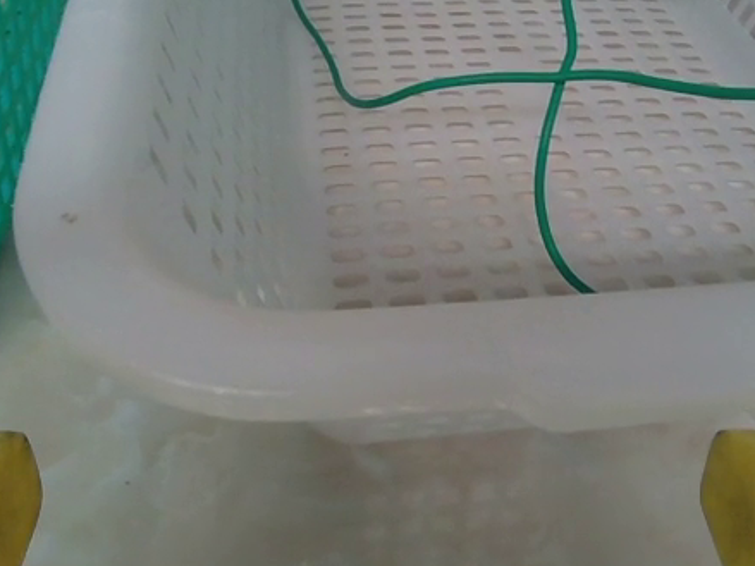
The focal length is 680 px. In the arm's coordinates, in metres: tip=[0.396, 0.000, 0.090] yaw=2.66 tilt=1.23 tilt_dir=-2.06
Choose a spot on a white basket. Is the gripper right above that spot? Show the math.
White basket: pixel (387, 339)
Going straight down, the gripper lands at: (374, 465)
Offset right in the picture ≈ 0.002 m
Offset up in the picture ≈ 0.003 m
Picture right, in the arm's axes = (cos(yaw), sin(yaw)) = (cos(2.66), sin(2.66)) = (-0.886, 0.463)
Picture up, in the arm's axes = (-sin(yaw), cos(yaw)) = (-0.463, -0.886)
Move = offset right × picture right + offset up × picture up = 0.002 × (-0.886, 0.463) + 0.003 × (-0.463, -0.886) = (-0.003, -0.002) m
Target = tip + move = (0.396, 0.000) + (-0.003, -0.002) = (0.393, -0.002) m
Distance to move = √((-0.003)² + (-0.002)²) = 0.004 m
Lined up (within 0.02 m)? 0.004 < 0.02, so yes
